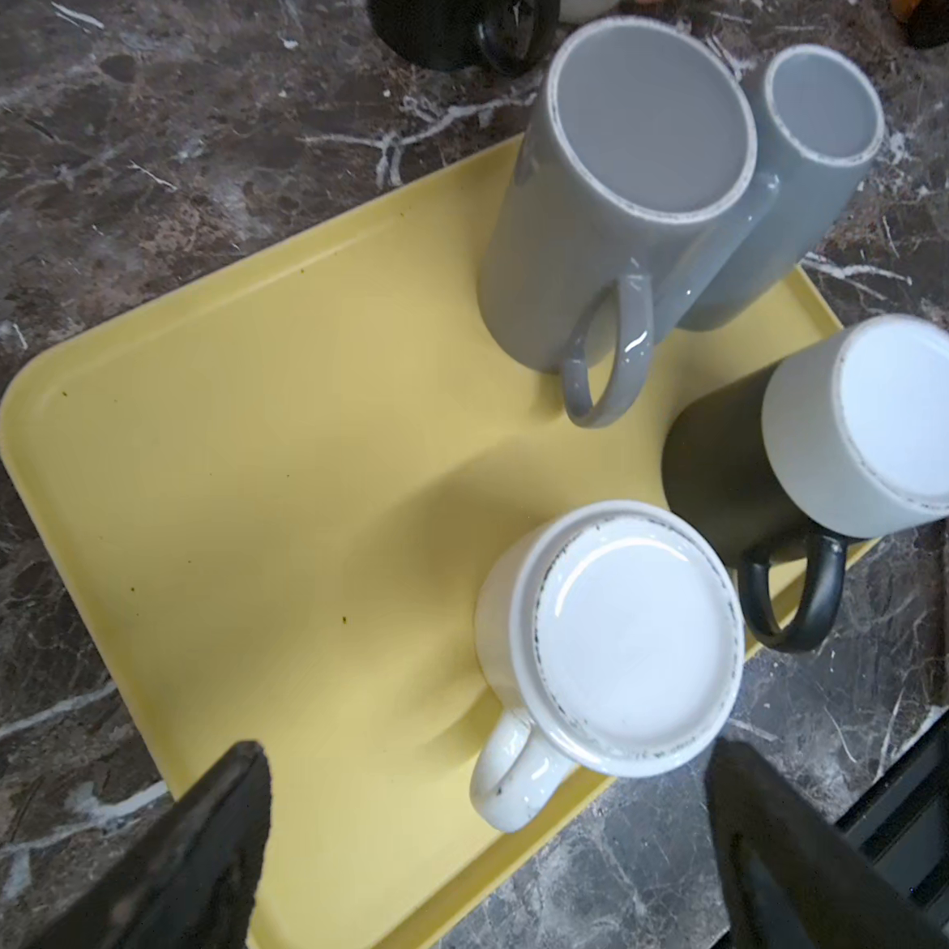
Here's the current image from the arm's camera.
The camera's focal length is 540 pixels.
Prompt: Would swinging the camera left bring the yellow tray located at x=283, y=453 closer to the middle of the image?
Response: Yes

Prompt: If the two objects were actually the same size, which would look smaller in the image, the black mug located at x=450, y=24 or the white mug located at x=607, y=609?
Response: The black mug

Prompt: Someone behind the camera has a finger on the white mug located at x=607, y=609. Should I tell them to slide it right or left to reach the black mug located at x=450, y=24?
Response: Left

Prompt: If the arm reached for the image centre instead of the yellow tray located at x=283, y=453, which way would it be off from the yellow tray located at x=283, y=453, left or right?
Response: Right

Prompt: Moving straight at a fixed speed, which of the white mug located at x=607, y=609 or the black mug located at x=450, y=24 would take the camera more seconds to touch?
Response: The black mug

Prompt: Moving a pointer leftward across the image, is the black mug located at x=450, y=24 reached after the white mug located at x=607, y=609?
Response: Yes

